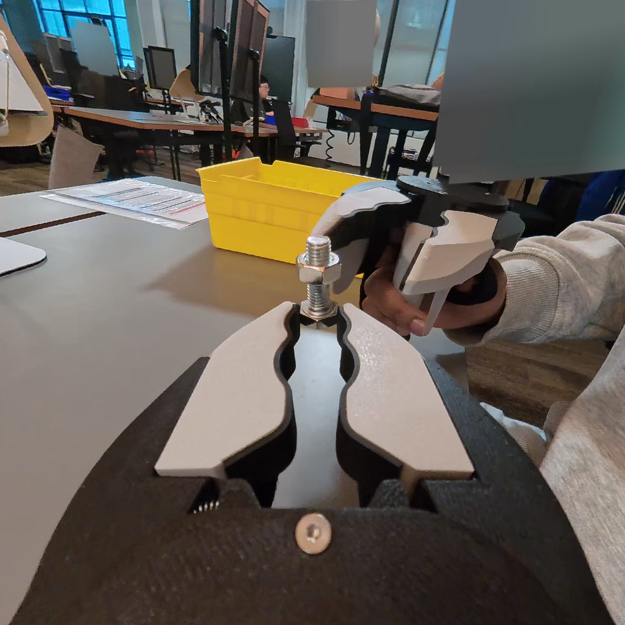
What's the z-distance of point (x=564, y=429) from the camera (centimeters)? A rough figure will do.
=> 23 centimeters from the camera.
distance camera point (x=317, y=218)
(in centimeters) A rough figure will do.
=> It's about 39 centimeters away.
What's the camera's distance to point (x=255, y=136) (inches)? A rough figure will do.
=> The camera is 54 inches from point (x=255, y=136).
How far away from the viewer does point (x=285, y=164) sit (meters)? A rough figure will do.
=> Roughly 0.56 meters from the viewpoint.
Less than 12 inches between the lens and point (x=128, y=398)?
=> yes
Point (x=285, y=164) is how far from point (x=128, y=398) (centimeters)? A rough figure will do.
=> 48 centimeters
